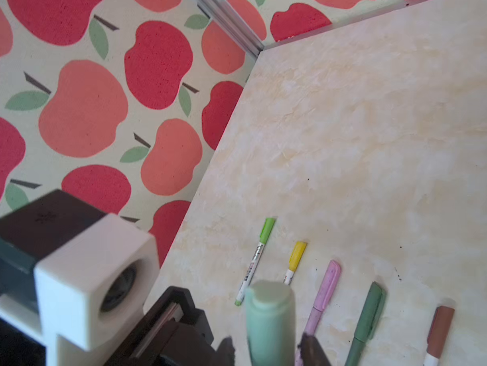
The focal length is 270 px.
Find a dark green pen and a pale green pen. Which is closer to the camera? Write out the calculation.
Dark green pen: pixel (376, 296), depth ≈ 28.2 cm
Pale green pen: pixel (269, 301), depth ≈ 6.6 cm
Comparison: 6.6 < 28.2
Answer: pale green pen
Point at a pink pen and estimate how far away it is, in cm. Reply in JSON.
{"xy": [333, 268], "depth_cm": 32.8}
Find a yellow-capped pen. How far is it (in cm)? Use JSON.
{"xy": [299, 248], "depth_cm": 37.5}
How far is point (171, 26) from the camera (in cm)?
62.6
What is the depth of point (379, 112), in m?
0.375
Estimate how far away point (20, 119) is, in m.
0.496
